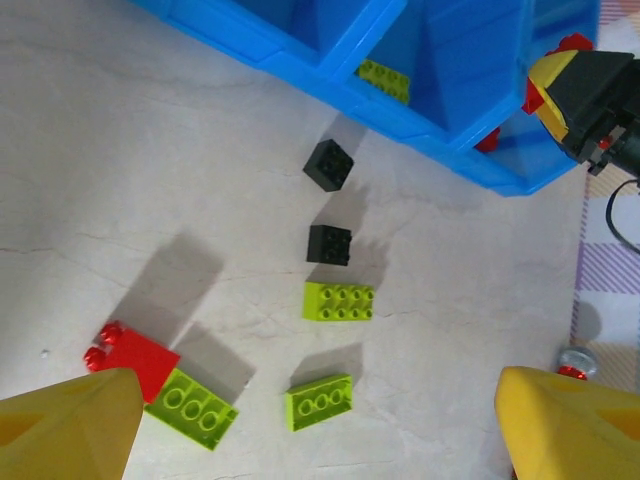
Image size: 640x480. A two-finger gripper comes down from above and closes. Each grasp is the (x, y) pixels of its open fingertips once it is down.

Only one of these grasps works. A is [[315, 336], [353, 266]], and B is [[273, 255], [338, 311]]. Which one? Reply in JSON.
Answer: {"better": "A", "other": "finger_hits_object"}

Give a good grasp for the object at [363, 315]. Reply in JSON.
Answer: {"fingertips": [[332, 328], [338, 274]]}

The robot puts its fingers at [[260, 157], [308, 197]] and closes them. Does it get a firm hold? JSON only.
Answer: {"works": false, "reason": "misses"}

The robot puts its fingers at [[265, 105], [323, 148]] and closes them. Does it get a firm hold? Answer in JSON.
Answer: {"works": false, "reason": "finger_hits_object"}

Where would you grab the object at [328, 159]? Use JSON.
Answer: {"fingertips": [[300, 141], [348, 188]]}

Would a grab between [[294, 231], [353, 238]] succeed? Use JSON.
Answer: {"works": true}

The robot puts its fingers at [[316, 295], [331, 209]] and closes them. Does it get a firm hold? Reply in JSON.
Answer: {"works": false, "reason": "blocked"}

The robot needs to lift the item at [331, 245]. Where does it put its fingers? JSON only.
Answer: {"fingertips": [[286, 248], [356, 253]]}

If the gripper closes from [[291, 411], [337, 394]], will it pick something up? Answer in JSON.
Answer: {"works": false, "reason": "too_narrow"}

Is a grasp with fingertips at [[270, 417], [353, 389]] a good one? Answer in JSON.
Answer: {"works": true}

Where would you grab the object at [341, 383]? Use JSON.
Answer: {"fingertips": [[314, 367], [316, 428]]}

